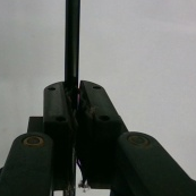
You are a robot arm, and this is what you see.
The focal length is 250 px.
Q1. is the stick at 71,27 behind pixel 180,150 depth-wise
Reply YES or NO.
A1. NO

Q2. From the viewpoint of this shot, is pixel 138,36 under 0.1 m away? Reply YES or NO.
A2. NO

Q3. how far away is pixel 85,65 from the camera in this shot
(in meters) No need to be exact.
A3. 0.20 m

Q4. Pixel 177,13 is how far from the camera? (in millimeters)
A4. 273 mm

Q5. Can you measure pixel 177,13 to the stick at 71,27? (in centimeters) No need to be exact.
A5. 22 cm

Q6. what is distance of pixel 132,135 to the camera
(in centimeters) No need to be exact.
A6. 8 cm

